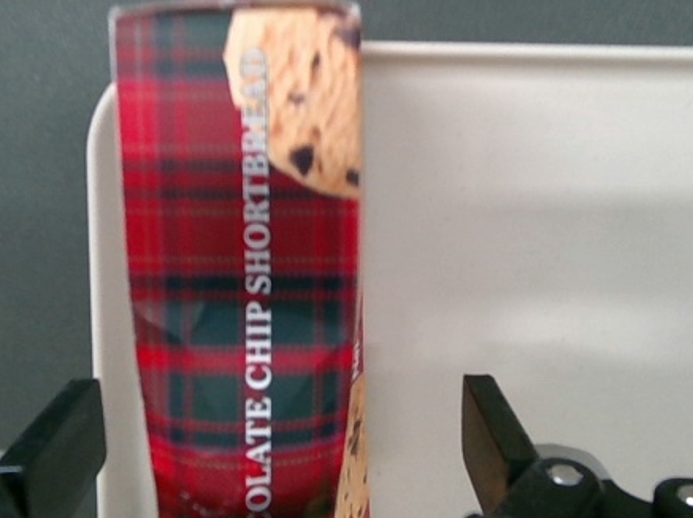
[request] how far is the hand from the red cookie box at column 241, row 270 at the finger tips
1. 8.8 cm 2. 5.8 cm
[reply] 2
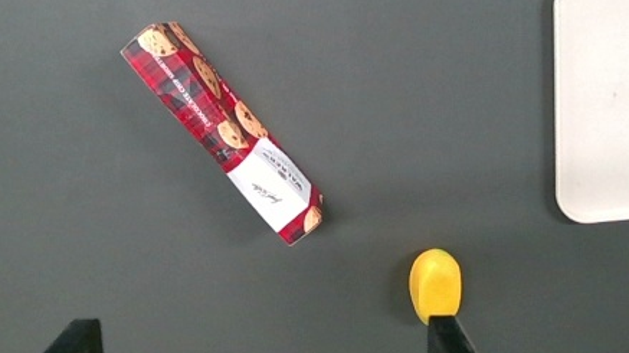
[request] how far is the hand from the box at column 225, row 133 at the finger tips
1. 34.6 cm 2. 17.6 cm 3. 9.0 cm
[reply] 1
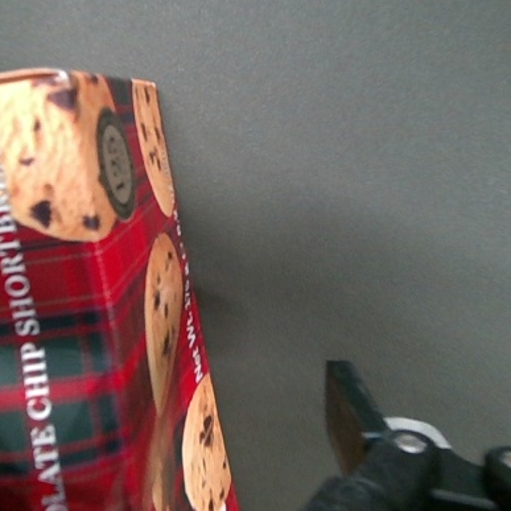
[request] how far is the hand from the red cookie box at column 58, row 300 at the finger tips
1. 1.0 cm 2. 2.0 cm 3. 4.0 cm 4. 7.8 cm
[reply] 4
